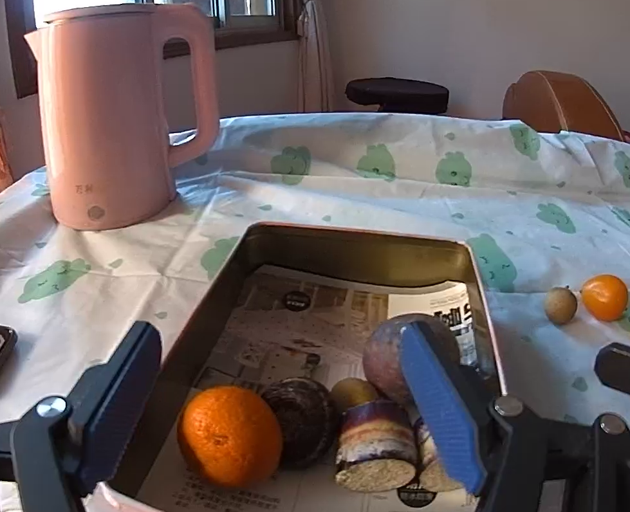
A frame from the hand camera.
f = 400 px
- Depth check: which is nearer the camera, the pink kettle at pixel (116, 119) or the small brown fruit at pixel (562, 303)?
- The small brown fruit sits closer.
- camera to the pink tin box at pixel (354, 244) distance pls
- Estimated at 26.4 centimetres.
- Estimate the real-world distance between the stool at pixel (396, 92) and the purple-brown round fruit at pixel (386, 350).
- The distance is about 202.0 centimetres.
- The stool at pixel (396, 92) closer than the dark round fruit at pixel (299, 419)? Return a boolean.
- false
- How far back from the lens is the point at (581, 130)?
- The point at (581, 130) sits about 110.2 centimetres away.
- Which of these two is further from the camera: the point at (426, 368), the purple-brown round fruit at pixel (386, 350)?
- I'd go with the purple-brown round fruit at pixel (386, 350).
